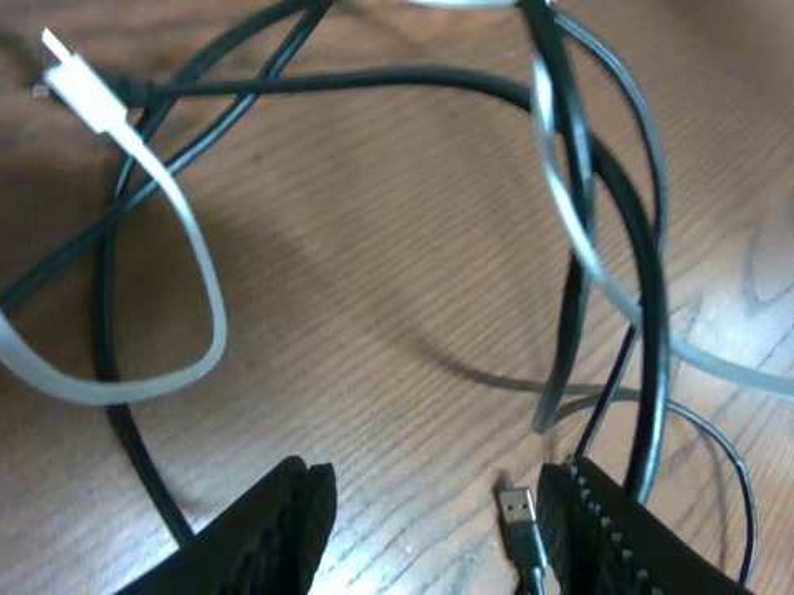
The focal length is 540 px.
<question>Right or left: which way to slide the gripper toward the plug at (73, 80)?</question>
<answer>Left, I think.</answer>
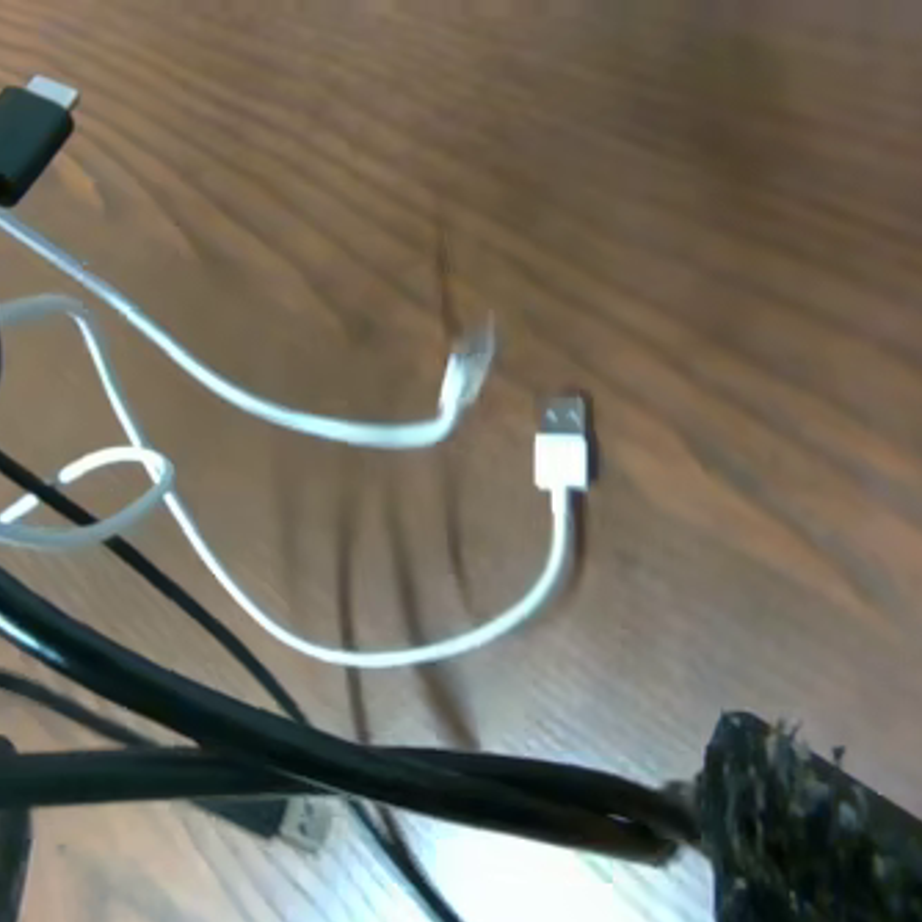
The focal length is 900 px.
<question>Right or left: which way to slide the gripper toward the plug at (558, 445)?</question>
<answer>Right, I think.</answer>
